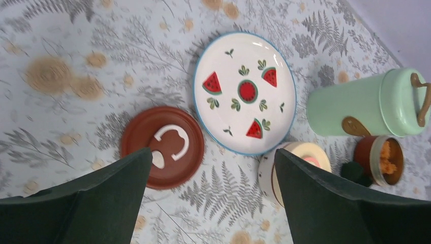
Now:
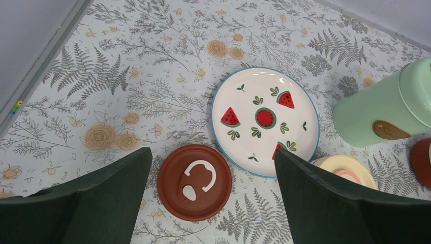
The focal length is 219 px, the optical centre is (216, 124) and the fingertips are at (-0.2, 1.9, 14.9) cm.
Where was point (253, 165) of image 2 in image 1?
[227, 139]
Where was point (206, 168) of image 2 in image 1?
[179, 134]
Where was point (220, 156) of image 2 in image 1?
[195, 123]
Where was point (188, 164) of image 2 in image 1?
[159, 128]
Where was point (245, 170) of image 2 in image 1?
[219, 142]
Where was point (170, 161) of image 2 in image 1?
[139, 121]
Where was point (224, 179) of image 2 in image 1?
[196, 149]
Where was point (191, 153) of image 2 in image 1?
[164, 116]
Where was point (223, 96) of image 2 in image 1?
[210, 58]
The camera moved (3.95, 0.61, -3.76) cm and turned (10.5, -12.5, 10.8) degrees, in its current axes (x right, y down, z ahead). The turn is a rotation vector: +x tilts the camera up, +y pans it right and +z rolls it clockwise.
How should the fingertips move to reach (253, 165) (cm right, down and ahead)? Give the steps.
Same point in image 1: (227, 139)
Lens distortion: small
Corrected for the turn = (227, 139) rotated by (-10.5, 12.5, -10.8) degrees = (284, 174)
Disparity in x = 284 − 253 = 31 px
Pixels from centre = 284 − 216 = 68 px
Depth = (focal length × move right − pixels from centre × move ahead) / disparity = (219 × 3.95 − 68 × (-3.76)) / 31 = (865.05 − (-255.68)) / 31 = 1120.73 / 31 = 36.2 cm
Right of the camera = (x − centre x) × depth / focal length = (253 − 216) × 36.2 / 219 = 6.1 cm
Down from the camera = (y − centre y) × depth / focal length = (165 − 124) × 36.2 / 219 = 6.8 cm
Offset = (right, down, depth) − fingertips = (6.1, 6.8, 36.2) − (-0.2, 1.9, 14.9) = (6.3, 4.9, 21.3) cm
Would closing now pinch that exact spot? no
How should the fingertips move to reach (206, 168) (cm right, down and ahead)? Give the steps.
Same point in image 1: (179, 134)
Lens distortion: small
Corrected for the turn = (179, 134) rotated by (-10.5, 12.5, -10.8) degrees = (233, 177)
Disparity in x = 233 − 206 = 27 px
Pixels from centre = 233 − 216 = 17 px
Depth = (focal length × move right − pixels from centre × move ahead) / disparity = (219 × 3.95 − 17 × (-3.76)) / 27 = (865.05 − (-63.92)) / 27 = 928.97 / 27 = 34.4 cm
Right of the camera = (x − centre x) × depth / focal length = (206 − 216) × 34.4 / 219 = -1.6 cm
Down from the camera = (y − centre y) × depth / focal length = (168 − 124) × 34.4 / 219 = 6.9 cm
Offset = (right, down, depth) − fingertips = (-1.6, 6.9, 34.4) − (-0.2, 1.9, 14.9) = (-1.4, 5.0, 19.5) cm
Would closing now pinch that exact spot? no
